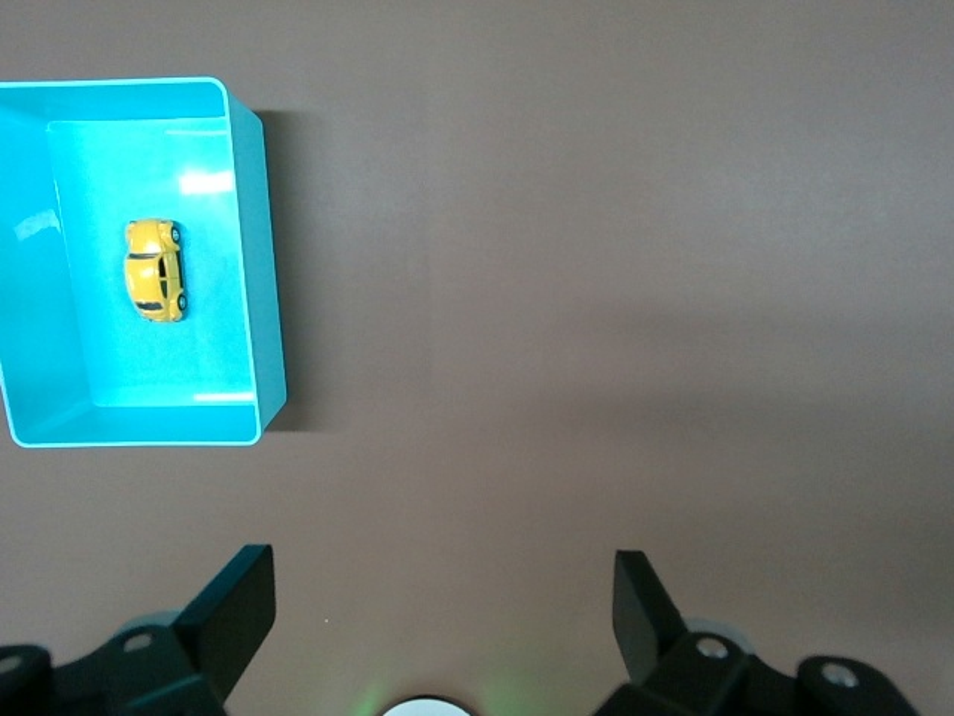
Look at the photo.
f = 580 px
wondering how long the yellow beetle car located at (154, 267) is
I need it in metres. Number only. 0.10
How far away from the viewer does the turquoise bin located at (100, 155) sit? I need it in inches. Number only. 23
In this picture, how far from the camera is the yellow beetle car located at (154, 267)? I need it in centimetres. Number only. 57
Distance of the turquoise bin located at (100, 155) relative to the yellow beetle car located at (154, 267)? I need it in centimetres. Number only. 13
